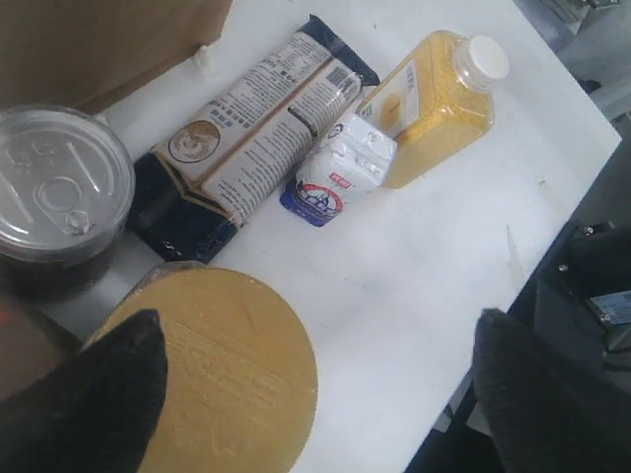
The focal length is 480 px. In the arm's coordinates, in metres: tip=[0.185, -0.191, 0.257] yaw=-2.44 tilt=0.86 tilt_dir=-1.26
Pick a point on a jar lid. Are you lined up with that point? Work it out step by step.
Jar lid: pixel (226, 365)
Spot straight below the gripper: (226, 376)
Offset right in the picture ≈ 0.000 m
Offset up in the picture ≈ 0.004 m
Picture right, in the arm's axes = (cos(yaw), sin(yaw)) = (cos(-2.44), sin(-2.44)) = (-0.764, -0.645)
Picture up, in the arm's axes = (-sin(yaw), cos(yaw)) = (0.645, -0.764)
Move = offset right * picture right + offset up * picture up = 0.000 * (-0.764, -0.645) + 0.004 * (0.645, -0.764) = (0.003, -0.003) m
Target = tip + move = (0.185, -0.191) + (0.003, -0.003) = (0.188, -0.194) m
Distance to move = sqrt(0.003^2 + (-0.003)^2) = 0.004 m
Lined up (within 0.02 m)? 0.004 < 0.02, so yes
